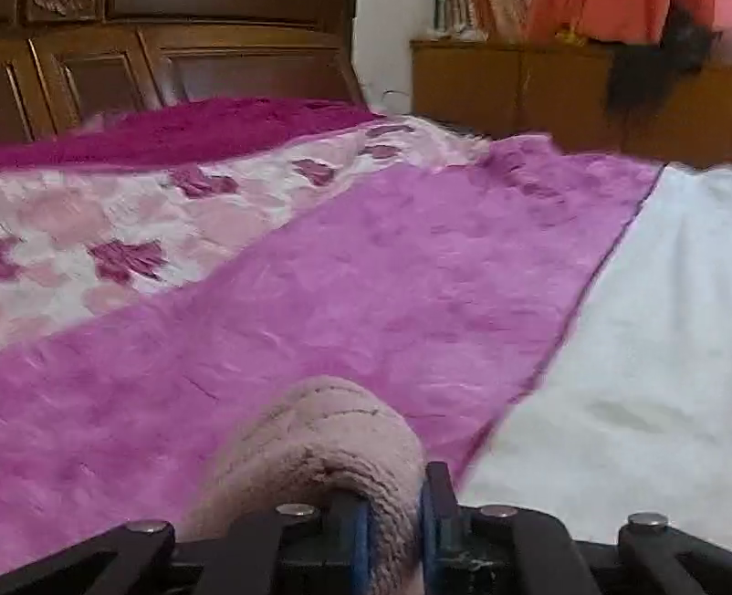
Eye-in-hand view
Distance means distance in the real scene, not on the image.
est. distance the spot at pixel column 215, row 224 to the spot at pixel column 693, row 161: 172.2 cm
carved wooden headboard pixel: column 36, row 19
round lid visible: false
